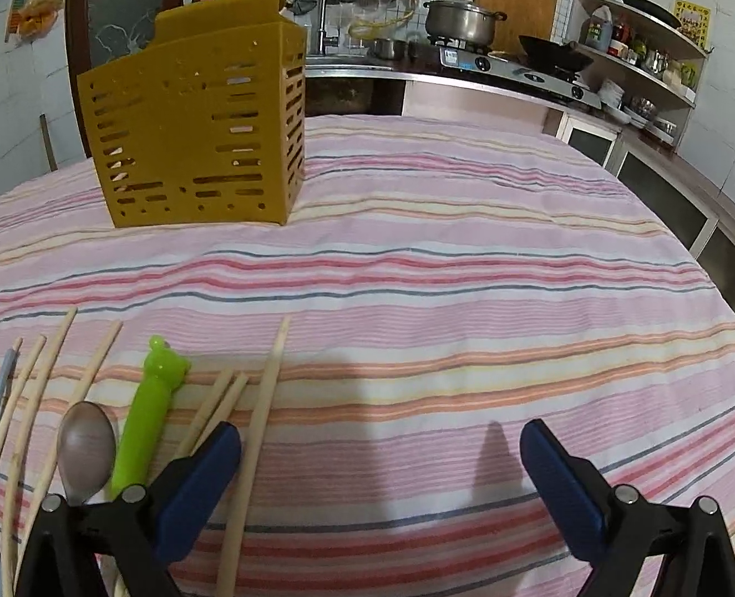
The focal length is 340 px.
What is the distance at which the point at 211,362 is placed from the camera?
0.139m

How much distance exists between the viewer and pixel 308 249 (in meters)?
0.194

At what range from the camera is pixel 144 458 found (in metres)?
0.098

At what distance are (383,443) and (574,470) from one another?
0.070 m

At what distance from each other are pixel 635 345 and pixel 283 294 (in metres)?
0.201

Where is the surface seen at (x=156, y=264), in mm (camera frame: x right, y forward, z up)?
(-129, 181, 23)

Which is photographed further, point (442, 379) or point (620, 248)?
point (620, 248)

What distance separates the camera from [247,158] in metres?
0.190

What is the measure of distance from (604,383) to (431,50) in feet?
3.776

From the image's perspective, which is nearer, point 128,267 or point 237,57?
point 237,57

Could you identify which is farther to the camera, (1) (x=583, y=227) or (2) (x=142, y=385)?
(1) (x=583, y=227)

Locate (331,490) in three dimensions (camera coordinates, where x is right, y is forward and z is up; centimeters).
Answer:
(-1.3, 10.6, -6.7)

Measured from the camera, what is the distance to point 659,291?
0.617 ft

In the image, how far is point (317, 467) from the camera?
4.39 inches

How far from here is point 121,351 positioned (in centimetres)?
13.6

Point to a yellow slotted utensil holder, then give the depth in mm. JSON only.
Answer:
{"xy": [199, 131], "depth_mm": 173}

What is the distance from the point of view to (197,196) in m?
0.205

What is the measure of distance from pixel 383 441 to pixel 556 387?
8.4cm
